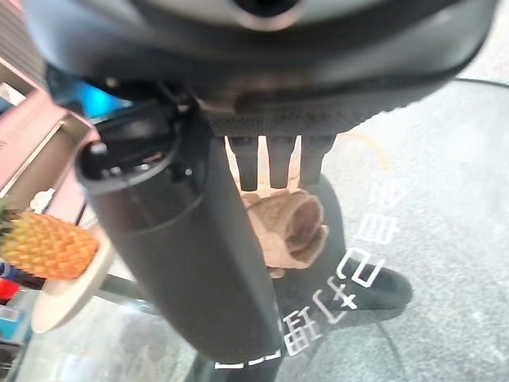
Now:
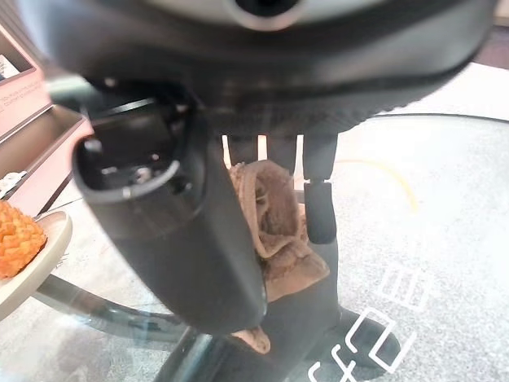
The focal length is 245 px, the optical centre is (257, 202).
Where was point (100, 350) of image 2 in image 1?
[156, 331]
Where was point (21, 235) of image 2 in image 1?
[79, 243]
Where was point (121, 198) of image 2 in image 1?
moved
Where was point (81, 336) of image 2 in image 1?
[138, 322]
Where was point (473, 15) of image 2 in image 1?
on the gripper
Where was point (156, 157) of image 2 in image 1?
on the gripper
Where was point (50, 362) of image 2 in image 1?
[115, 348]
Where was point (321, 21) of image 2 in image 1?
on the gripper
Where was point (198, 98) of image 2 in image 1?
on the gripper
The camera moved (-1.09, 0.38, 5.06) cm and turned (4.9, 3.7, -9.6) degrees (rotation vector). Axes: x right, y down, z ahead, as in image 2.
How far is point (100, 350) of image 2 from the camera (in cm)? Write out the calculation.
In image 1: (156, 331)
Lens distortion: small
With the camera's turn undone = (156, 331) rotated by (-4.9, -3.7, 9.6) degrees = (108, 342)
Parallax in x = 108 − 100 = 8 px, too small to triangulate
Estimated depth ≈ 67.1 cm
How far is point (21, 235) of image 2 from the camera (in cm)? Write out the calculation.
In image 1: (79, 243)
Lens distortion: small
With the camera's turn undone = (79, 243) rotated by (-4.9, -3.7, 9.6) degrees = (44, 234)
Parallax in x = 44 − 21 = 23 px
Pixels from centre = 44 − 257 = -213 px
Depth = (focal length × move right − pixels from centre × move ahead) / parallax = (245 × (-1.09) − (-213) × 5.06) / 23 = (-267.05 − (-1077.78)) / 23 = 810.73 / 23 = 35.2 cm
